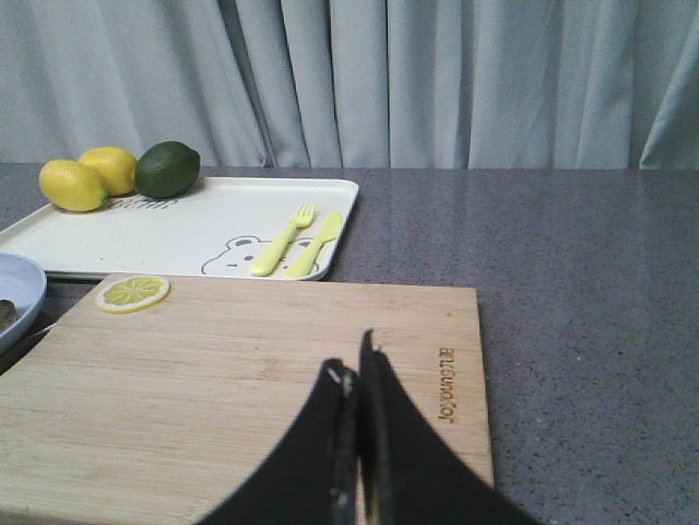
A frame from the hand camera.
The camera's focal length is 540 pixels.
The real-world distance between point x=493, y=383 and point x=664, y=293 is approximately 19.9 centimeters.
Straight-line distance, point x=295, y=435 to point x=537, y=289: 42.6 centimeters.
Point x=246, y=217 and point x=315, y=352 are 29.5 centimeters apart.
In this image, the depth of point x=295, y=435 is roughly 8.2 centimeters.
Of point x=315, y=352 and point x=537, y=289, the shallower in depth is point x=315, y=352.
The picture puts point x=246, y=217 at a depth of 63.3 centimeters.
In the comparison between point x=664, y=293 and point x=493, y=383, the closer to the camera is point x=493, y=383.
